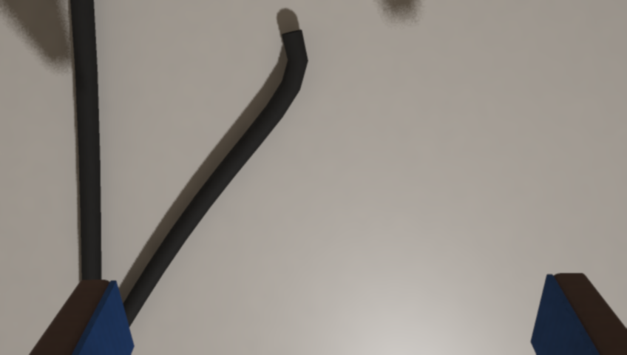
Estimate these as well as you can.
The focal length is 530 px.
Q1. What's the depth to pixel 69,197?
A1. 7.1 inches

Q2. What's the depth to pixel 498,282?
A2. 8.1 inches

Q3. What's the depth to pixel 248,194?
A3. 7.3 inches

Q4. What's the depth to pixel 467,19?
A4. 6.7 inches

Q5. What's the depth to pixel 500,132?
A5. 7.3 inches

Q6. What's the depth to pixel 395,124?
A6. 7.1 inches

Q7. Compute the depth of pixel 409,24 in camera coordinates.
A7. 6.7 inches

